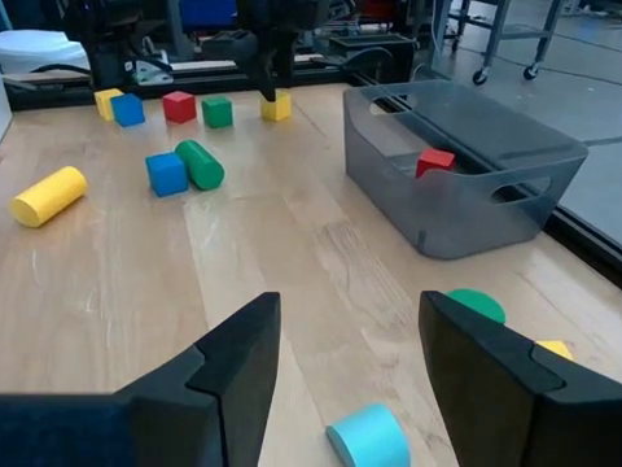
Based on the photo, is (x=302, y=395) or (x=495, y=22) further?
(x=495, y=22)

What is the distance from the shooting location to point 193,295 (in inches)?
11.85

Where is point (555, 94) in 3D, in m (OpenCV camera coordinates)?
(1.987, -1.134, 3.398)

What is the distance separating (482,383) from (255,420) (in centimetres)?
4.2

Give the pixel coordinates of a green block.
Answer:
(483, 302)

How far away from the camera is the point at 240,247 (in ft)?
1.138

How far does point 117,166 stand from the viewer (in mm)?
452

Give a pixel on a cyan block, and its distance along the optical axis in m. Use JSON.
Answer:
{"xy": [367, 436], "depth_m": 0.203}

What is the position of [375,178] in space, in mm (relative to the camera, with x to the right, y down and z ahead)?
(59, -51, 389)

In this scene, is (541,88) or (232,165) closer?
(232,165)

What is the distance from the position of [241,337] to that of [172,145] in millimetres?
465

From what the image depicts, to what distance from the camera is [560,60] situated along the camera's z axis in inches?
157.89

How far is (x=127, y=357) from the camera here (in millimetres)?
256

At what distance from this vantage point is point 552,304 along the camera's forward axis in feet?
1.001

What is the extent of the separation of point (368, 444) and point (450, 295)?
11.0cm

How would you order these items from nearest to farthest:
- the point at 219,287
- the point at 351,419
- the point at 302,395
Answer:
the point at 351,419
the point at 302,395
the point at 219,287

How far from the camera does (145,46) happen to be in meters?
0.657

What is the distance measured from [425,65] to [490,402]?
4.107m

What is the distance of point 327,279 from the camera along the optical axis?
0.320 meters
